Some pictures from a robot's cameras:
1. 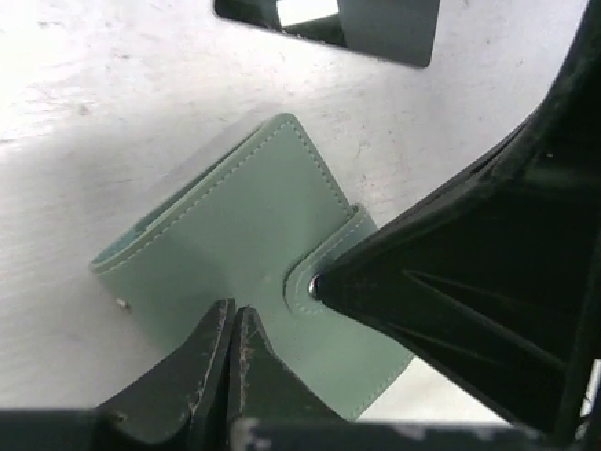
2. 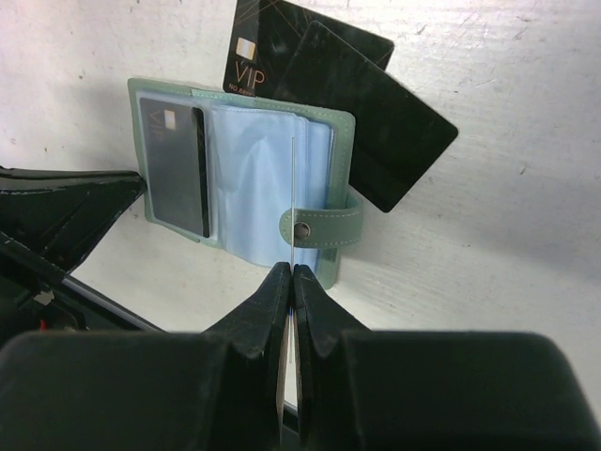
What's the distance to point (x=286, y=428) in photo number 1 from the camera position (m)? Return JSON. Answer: {"estimate_m": 0.033}
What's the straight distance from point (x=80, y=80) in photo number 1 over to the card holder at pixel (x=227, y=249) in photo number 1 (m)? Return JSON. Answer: {"estimate_m": 0.066}
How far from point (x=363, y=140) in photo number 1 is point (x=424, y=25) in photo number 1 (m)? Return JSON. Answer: {"estimate_m": 0.048}
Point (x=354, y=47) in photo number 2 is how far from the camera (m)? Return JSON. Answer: {"estimate_m": 0.166}
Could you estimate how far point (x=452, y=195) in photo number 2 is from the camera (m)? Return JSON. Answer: {"estimate_m": 0.170}
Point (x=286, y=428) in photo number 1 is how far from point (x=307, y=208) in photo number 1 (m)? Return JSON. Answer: {"estimate_m": 0.148}
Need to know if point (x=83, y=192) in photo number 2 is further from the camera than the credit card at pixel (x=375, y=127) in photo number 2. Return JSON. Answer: {"estimate": true}
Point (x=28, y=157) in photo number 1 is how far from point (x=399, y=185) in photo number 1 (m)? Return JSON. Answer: {"estimate_m": 0.130}
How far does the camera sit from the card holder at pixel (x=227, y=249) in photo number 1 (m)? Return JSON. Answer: {"estimate_m": 0.168}
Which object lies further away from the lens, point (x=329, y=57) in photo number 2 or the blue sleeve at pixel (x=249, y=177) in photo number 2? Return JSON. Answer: {"estimate": "blue sleeve at pixel (x=249, y=177) in photo number 2"}
